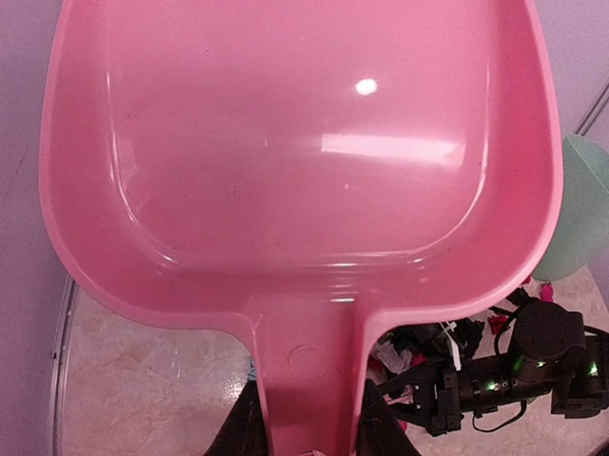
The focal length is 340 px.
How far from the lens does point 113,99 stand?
0.090m

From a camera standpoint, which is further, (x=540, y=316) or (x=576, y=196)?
(x=576, y=196)

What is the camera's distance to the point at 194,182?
3.73 inches

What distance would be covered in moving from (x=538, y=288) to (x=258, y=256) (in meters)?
0.710

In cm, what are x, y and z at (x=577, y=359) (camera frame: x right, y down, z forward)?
(23.3, 11.3, 20.7)

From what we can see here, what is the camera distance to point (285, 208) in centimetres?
9.6

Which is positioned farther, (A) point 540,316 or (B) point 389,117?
(A) point 540,316

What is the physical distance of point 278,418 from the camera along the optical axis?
6.8 cm

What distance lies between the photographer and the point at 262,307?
7.2 centimetres

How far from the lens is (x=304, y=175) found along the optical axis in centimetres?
9.6

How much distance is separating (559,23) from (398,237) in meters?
0.766

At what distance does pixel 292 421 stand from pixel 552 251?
676 millimetres

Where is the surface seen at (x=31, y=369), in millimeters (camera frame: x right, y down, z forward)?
(-371, 191, 321)

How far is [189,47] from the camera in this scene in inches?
3.55

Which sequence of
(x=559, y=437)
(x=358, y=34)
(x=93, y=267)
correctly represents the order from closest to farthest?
(x=93, y=267) < (x=358, y=34) < (x=559, y=437)

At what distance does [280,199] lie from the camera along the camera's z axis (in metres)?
0.096

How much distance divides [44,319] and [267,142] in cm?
48.6

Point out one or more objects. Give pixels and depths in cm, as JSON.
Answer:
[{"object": "pink plastic dustpan", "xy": [304, 171], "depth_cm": 9.6}]
